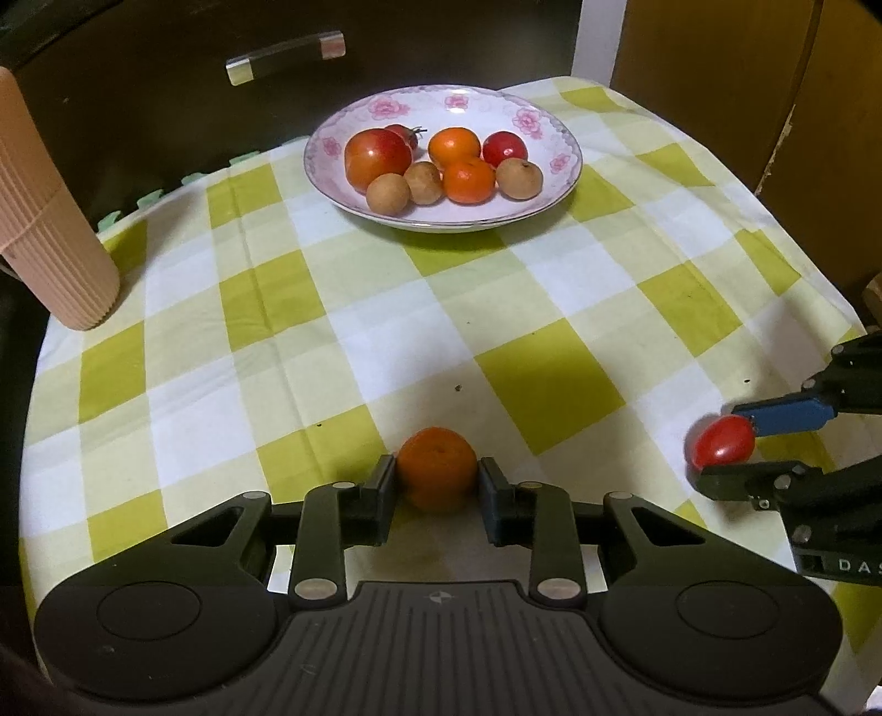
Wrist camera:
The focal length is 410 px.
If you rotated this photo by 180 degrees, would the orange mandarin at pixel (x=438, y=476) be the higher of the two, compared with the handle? yes
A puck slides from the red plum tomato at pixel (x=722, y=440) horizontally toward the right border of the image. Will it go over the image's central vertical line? no
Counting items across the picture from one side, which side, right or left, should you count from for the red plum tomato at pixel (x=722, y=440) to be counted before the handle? right
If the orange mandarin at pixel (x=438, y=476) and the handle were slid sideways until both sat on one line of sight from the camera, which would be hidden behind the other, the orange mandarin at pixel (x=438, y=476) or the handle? the handle
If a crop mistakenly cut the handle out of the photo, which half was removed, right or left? left
